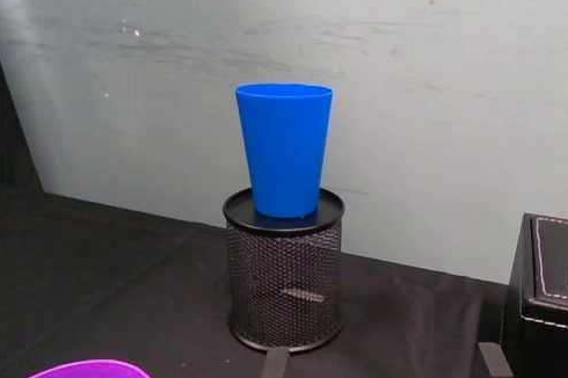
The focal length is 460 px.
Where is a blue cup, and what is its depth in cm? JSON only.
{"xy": [284, 117], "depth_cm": 27.0}
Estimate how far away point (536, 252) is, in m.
0.276
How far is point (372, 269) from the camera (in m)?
0.437
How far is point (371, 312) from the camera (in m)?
0.373
